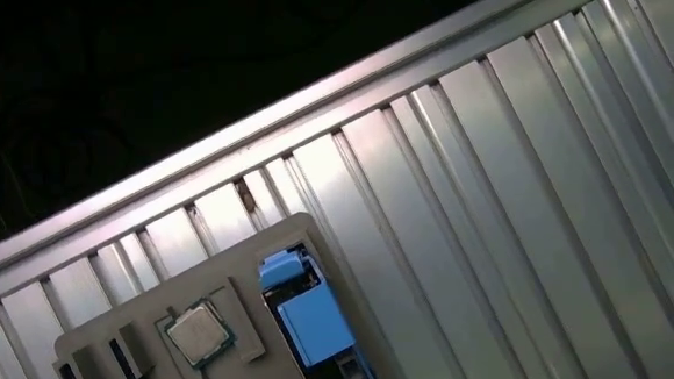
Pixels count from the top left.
Q: Before I do anything, I need to know how wide the processor chip at column 198, row 331 is.
A: ~34 mm
Q: What distance is the processor chip at column 198, row 331 from the camera at?
A: ~311 mm
